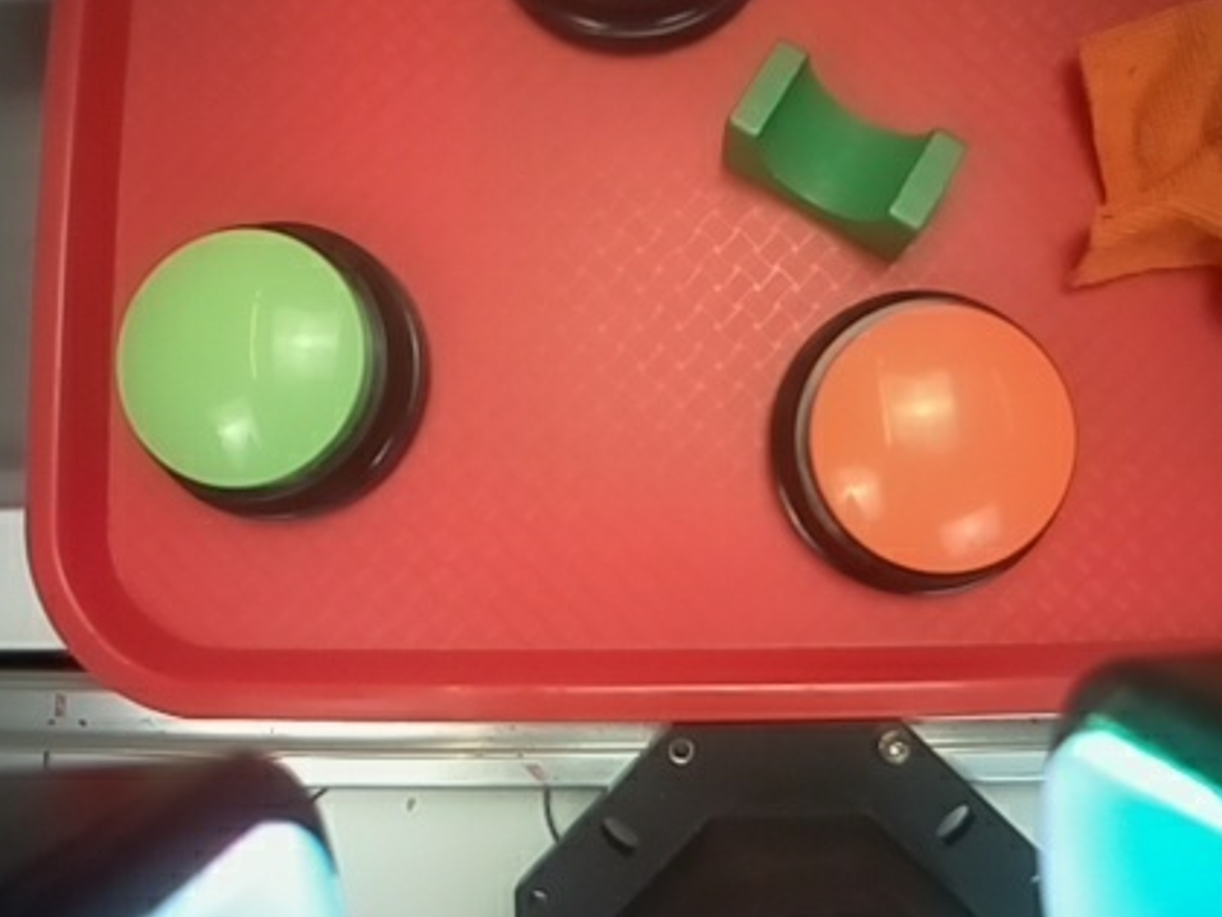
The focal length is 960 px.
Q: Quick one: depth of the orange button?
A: 250 millimeters
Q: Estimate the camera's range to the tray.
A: 281 millimeters
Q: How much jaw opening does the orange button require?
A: 71 millimeters
